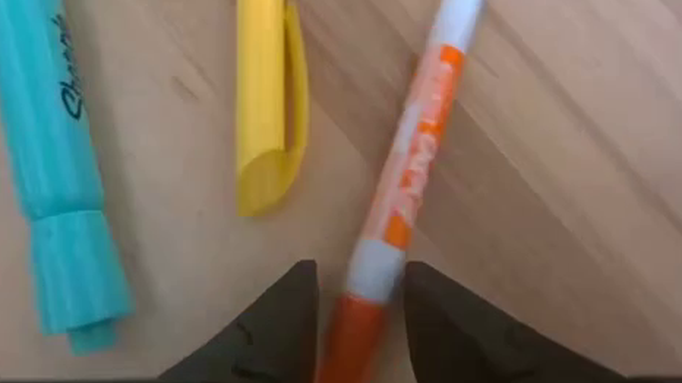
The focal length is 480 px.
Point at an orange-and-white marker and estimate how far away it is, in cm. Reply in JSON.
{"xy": [400, 199], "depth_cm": 10.6}
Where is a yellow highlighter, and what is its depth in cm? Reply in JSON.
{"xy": [268, 75], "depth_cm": 10.6}
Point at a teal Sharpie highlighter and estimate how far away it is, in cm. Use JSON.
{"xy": [43, 126], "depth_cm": 9.9}
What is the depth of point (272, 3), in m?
0.11
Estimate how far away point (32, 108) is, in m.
0.10
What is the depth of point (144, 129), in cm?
11.3
